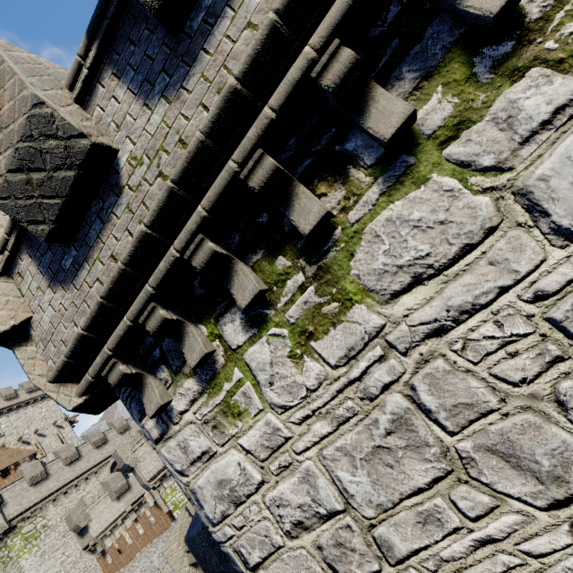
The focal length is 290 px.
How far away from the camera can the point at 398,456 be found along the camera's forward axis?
103 inches

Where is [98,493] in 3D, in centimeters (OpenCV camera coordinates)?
(-1971, 2178, 3011)

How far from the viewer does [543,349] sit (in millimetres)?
2160

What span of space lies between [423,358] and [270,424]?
68.8 inches

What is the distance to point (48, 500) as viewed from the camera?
27.2m

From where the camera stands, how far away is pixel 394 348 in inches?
101

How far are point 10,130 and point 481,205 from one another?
4495 mm

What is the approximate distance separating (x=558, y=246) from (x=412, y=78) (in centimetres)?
174

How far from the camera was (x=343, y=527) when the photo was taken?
9.46 feet

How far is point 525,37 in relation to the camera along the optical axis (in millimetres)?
2074

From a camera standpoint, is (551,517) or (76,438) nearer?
(551,517)

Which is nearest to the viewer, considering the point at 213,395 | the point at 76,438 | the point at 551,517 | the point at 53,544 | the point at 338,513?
the point at 551,517

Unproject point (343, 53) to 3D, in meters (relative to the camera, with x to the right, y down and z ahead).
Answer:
(0.45, -1.83, 2.25)

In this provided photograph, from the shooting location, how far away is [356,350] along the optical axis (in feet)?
8.88

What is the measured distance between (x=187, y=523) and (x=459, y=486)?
1202 centimetres

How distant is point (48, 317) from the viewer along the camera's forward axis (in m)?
3.78

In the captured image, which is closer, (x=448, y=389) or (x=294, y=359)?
(x=448, y=389)

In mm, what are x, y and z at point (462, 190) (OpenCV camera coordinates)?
(1406, -769, 2289)

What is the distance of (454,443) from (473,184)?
84.6 inches

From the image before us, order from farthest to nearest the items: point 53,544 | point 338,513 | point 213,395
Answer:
point 53,544 → point 213,395 → point 338,513

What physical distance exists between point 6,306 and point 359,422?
4.75 meters

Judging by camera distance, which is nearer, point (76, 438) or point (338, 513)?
point (338, 513)

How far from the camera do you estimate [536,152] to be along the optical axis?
2096 mm
